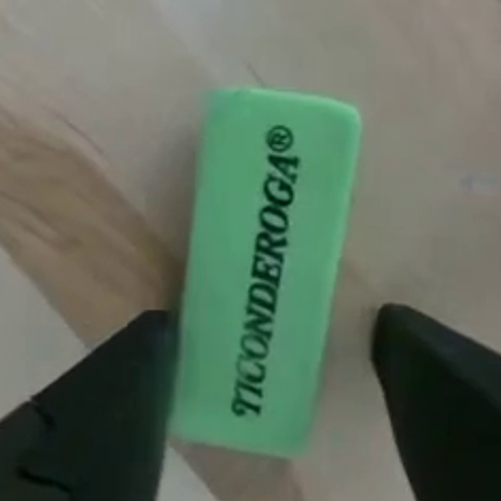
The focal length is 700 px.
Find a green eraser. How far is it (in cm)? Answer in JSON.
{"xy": [283, 136], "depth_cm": 9.4}
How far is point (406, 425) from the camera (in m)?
0.103
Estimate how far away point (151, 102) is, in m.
0.103
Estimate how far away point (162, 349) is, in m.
0.093
